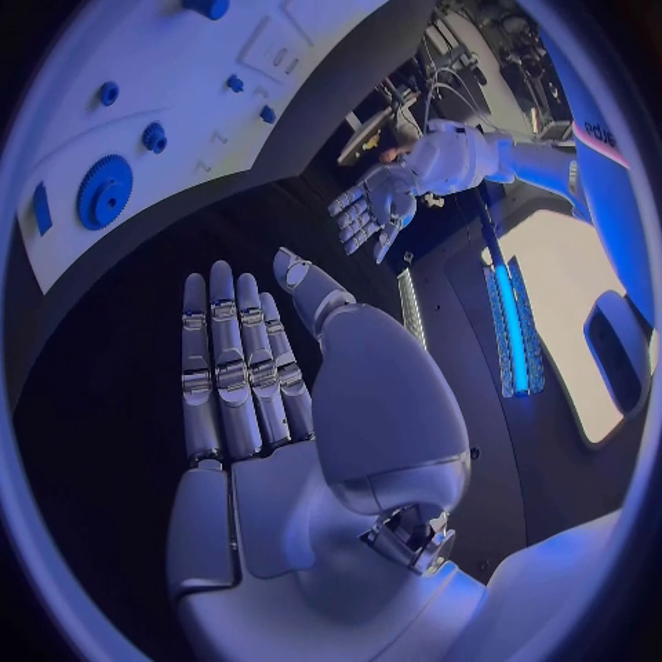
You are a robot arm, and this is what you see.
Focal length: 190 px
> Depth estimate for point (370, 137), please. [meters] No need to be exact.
Approximately 1.3 m
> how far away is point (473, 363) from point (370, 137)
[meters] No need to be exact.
Approximately 1.8 m
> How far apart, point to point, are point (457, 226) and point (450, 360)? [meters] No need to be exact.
Approximately 1.8 m
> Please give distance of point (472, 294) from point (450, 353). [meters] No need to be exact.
Approximately 0.6 m
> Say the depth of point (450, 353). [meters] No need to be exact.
Approximately 1.5 m
